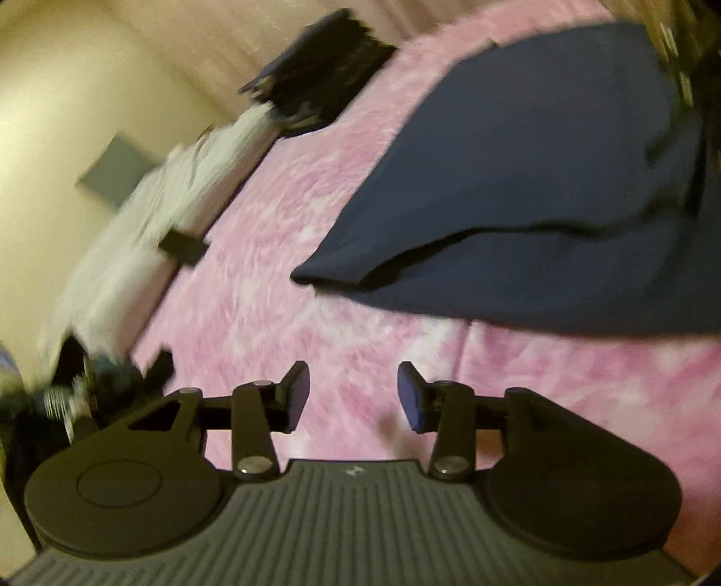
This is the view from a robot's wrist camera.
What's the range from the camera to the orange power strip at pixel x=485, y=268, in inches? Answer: Not in frame
How distant is pixel x=490, y=256 from pixel x=238, y=263, in inches? Answer: About 15.7 inches
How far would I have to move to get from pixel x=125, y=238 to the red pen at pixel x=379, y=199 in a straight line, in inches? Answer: No red pen in this image
